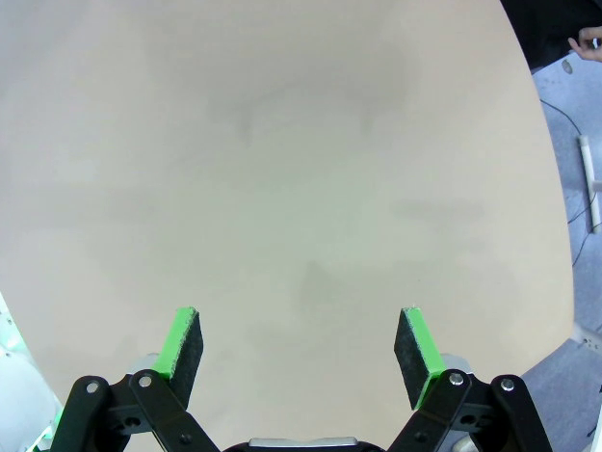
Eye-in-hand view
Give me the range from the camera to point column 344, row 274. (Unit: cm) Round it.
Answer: That's 30cm.
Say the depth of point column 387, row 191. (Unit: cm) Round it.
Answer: About 29cm from the camera.
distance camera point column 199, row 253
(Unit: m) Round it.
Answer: It's 0.28m away.
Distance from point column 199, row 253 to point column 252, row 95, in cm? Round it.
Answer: That's roughly 14cm.
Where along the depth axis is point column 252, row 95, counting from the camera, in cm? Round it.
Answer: The depth is 27cm.
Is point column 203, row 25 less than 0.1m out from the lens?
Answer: Nope.
